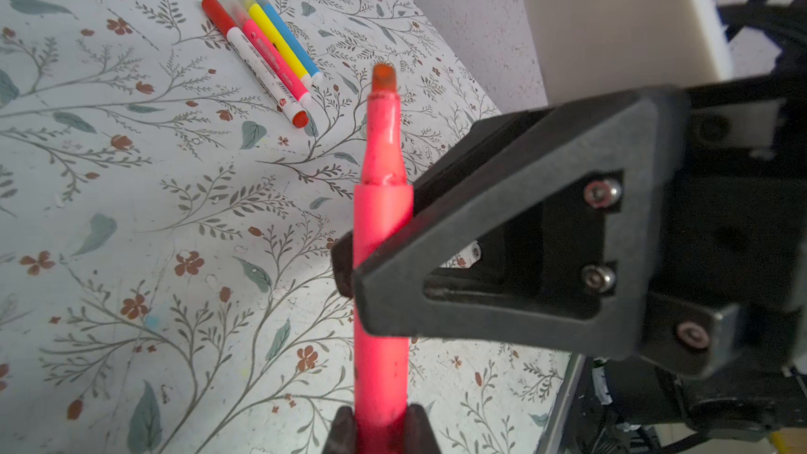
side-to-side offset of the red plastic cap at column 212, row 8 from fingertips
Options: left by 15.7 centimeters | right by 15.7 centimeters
left by 15.7 centimeters
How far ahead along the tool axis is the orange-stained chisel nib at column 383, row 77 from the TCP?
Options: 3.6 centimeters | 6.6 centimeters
3.6 centimeters
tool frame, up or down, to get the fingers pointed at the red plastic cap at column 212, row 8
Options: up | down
up
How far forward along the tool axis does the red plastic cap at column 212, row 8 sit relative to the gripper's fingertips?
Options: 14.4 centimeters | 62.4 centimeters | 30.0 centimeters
30.0 centimeters
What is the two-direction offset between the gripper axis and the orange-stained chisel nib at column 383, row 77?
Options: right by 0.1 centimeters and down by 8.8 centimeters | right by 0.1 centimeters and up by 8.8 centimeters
right by 0.1 centimeters and up by 8.8 centimeters
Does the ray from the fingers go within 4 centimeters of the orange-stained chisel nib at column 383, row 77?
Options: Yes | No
No
